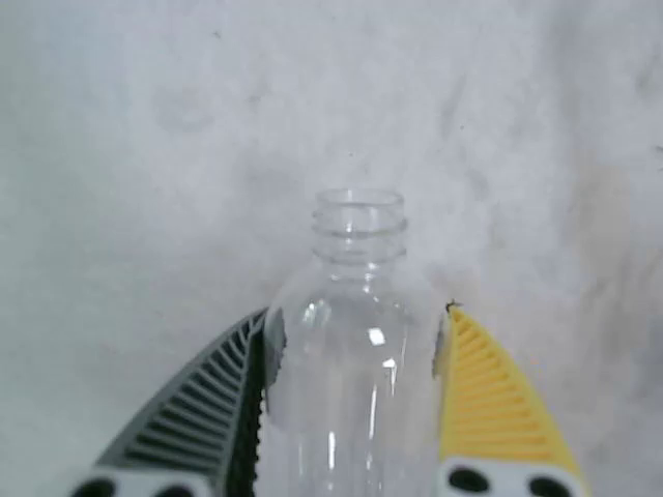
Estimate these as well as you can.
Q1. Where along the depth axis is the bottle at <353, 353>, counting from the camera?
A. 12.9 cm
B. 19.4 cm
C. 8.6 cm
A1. A. 12.9 cm

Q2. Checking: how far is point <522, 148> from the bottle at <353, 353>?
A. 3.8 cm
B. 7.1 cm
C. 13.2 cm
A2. B. 7.1 cm

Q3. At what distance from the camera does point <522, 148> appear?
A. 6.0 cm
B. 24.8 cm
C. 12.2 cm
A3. C. 12.2 cm

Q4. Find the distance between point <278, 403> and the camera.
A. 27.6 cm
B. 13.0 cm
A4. B. 13.0 cm

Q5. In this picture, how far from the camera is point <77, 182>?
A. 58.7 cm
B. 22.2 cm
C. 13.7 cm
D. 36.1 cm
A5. C. 13.7 cm

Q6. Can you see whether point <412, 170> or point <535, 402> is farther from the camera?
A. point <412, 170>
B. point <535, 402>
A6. A. point <412, 170>

